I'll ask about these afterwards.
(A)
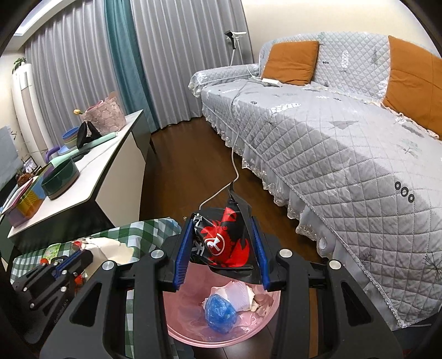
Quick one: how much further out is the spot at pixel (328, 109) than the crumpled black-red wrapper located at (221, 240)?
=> 33.3 cm.
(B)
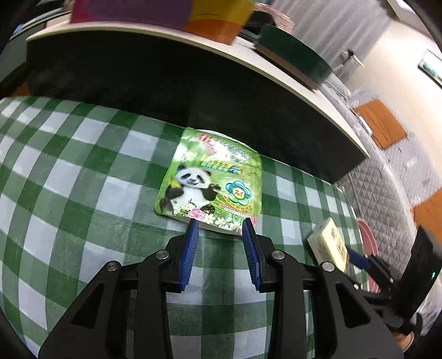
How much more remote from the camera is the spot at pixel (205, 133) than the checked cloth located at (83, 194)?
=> 8.5 cm.
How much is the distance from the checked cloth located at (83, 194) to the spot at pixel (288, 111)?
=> 21.9 cm.
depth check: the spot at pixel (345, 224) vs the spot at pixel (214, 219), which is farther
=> The spot at pixel (345, 224).
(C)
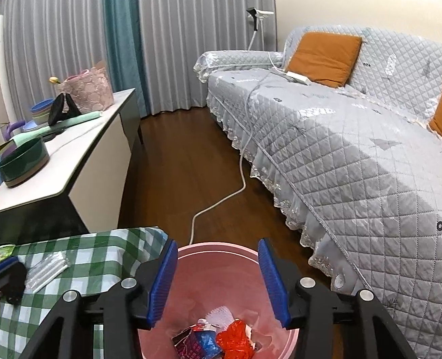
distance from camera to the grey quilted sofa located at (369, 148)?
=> 32.6 cm.
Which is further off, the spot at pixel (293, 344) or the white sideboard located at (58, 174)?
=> The white sideboard located at (58, 174).
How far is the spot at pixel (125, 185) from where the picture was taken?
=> 100.0 cm.
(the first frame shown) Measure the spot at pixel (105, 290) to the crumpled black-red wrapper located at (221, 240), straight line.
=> 7.1 cm.
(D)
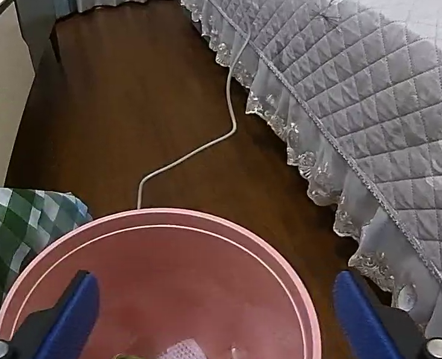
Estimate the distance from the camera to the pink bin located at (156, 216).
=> 33.5 cm.
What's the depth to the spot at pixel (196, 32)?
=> 149.8 cm.
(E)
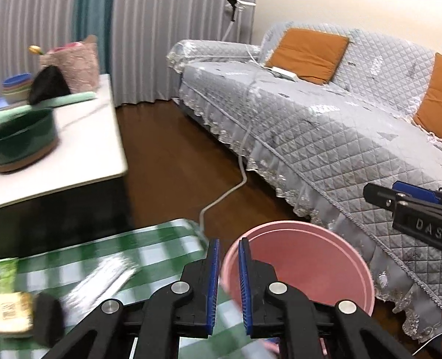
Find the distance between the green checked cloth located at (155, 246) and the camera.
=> 29.2 cm.
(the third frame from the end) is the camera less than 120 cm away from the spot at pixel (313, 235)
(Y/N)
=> Y.
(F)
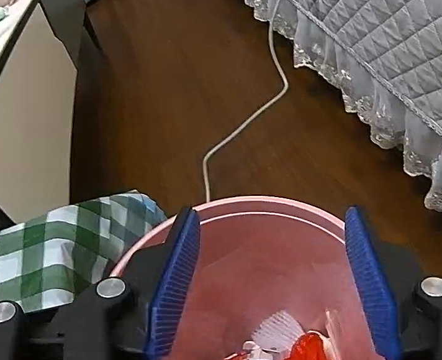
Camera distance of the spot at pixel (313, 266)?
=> 36.3 cm.
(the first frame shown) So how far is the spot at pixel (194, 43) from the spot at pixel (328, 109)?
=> 192.5 cm.
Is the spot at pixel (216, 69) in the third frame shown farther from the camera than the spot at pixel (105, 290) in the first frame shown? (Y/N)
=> Y.
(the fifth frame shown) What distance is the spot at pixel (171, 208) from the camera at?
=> 83.4 cm.
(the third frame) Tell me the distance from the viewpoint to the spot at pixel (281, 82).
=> 90.5 cm.
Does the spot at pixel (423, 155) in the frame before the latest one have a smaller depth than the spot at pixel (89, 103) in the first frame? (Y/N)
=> Y.
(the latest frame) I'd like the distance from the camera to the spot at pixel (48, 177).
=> 53.2 cm.
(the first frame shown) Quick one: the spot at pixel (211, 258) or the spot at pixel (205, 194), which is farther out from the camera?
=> The spot at pixel (205, 194).
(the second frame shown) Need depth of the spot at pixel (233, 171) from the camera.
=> 17.2 cm.
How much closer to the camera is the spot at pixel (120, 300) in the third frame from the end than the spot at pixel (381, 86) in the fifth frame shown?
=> 53.3 cm.
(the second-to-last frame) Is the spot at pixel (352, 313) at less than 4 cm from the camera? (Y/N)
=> N.
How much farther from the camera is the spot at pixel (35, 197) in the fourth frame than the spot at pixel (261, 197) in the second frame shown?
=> 19.0 cm.
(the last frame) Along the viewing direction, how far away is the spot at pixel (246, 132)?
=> 84.1 cm.
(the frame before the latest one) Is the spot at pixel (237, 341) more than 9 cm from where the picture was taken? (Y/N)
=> Y.
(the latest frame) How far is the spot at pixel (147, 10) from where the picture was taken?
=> 152.1 cm.
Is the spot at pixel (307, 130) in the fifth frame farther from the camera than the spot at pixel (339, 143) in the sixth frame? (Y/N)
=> N.
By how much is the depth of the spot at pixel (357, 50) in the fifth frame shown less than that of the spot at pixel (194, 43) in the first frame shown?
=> 55.6 cm.
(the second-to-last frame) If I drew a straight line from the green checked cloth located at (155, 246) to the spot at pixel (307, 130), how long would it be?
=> 54.4 cm.
